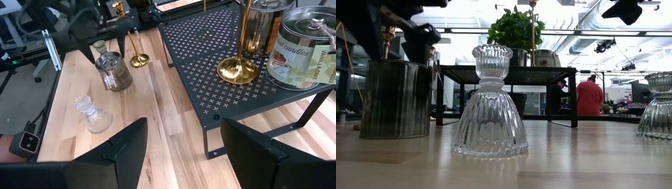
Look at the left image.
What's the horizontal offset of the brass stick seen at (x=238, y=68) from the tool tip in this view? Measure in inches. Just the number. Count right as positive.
4.0
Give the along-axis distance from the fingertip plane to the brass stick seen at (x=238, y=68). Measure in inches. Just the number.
7.2
